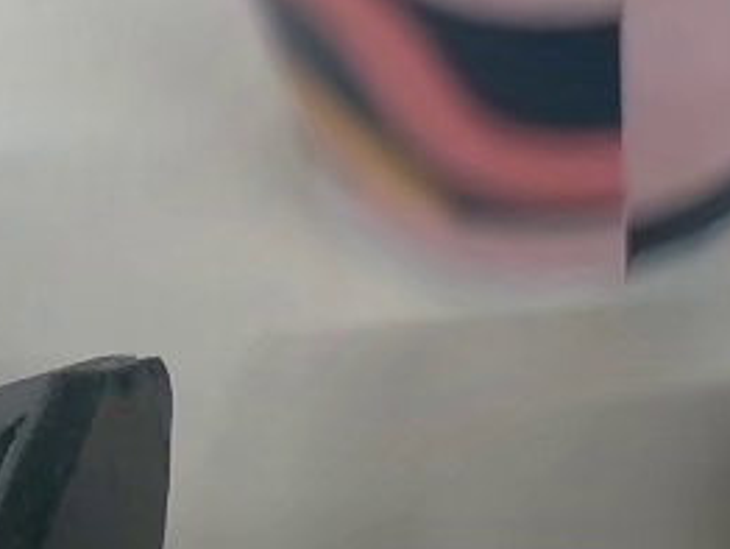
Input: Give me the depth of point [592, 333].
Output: 4.4 inches
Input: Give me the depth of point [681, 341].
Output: 4.3 inches
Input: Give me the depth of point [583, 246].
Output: 4.3 inches
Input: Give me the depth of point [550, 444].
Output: 4.2 inches
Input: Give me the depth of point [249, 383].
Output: 4.6 inches
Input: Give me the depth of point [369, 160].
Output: 4.3 inches
